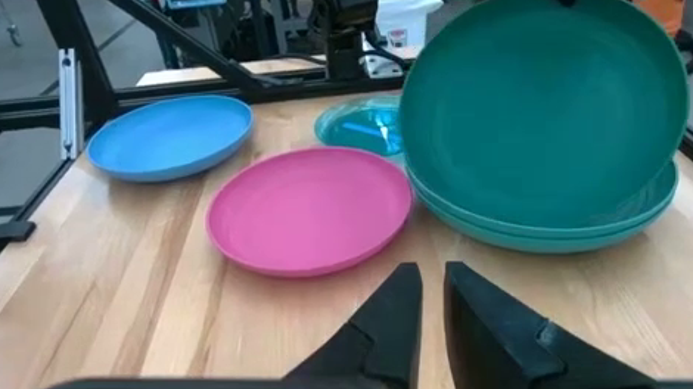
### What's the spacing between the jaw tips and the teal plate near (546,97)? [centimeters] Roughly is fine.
39 centimeters

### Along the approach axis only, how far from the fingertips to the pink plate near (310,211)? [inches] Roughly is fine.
13 inches

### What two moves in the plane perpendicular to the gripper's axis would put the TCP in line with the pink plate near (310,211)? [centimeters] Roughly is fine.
8 centimeters to the left, then 12 centimeters down

